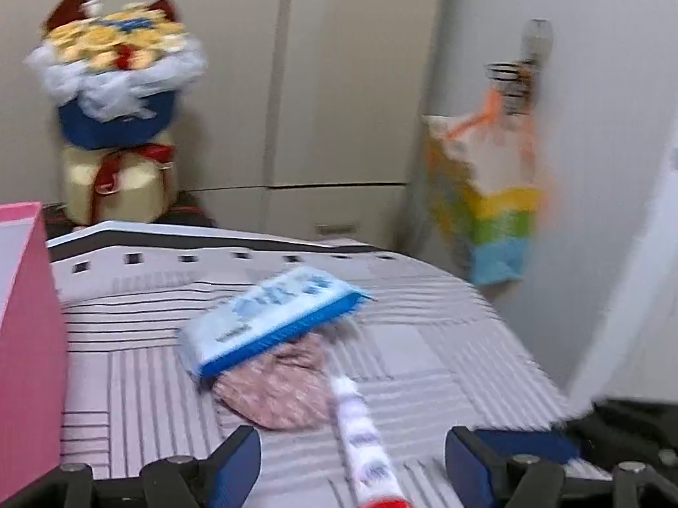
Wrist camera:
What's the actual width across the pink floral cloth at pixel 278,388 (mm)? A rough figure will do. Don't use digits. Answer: Sixty-five millimetres
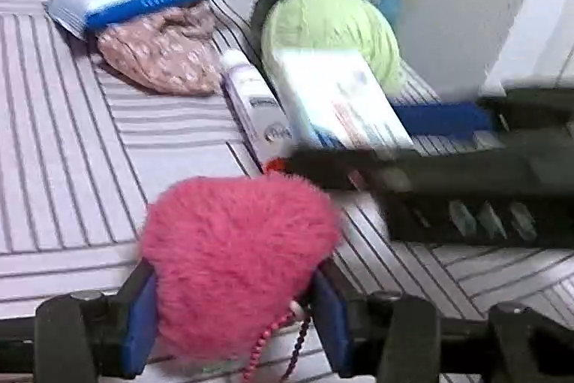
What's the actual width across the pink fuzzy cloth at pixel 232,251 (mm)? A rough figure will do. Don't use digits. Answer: Forty-two millimetres
